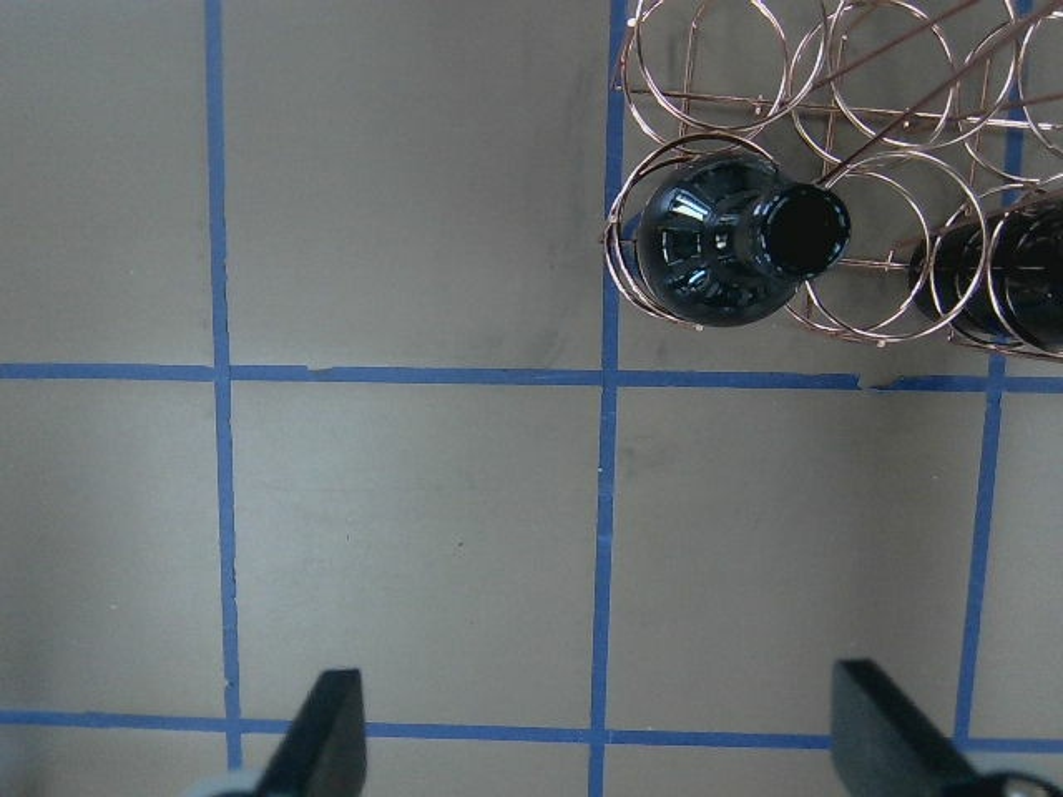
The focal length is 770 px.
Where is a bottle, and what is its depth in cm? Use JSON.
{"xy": [733, 233], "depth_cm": 26.4}
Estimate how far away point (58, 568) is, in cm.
51.2
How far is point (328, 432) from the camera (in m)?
0.49
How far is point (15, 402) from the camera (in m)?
0.50
